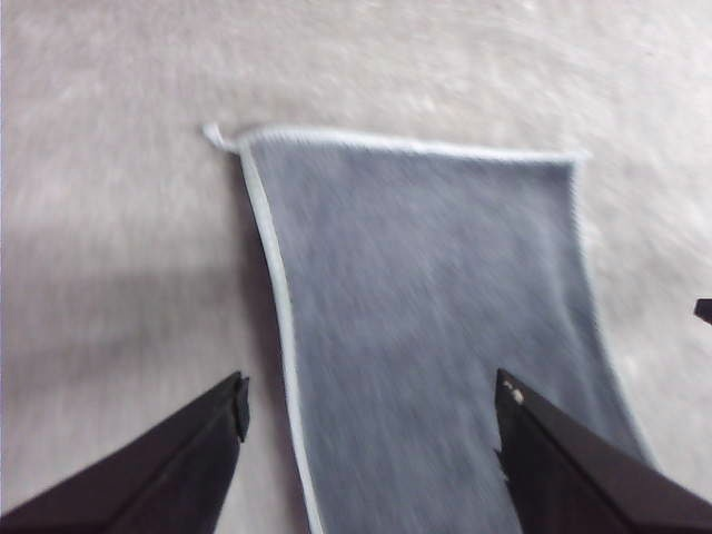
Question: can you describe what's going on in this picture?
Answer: a grey cloth with a pale trimmed edge is lying on a light greyish, soft-looking surface. two dark gripper fingers poke in from the bottom of the view, spread apart. the picture is a bit blurry, and a small dark thing just shows at the right edge.

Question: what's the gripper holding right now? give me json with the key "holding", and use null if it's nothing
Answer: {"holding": null}

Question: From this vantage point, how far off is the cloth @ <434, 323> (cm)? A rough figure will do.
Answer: 25 cm

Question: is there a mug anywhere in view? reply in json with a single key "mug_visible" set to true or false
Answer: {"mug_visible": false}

